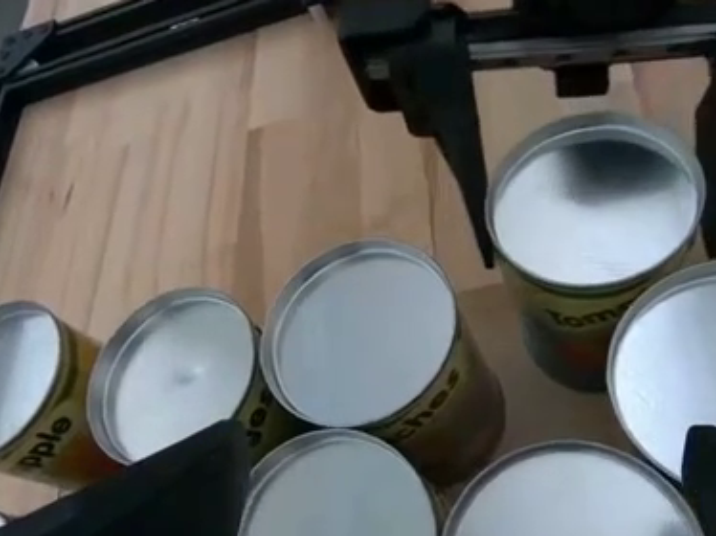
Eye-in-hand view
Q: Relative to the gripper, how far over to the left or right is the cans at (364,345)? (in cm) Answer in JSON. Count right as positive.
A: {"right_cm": -3.0}
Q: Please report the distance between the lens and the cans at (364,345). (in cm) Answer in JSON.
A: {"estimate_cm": 20.0}
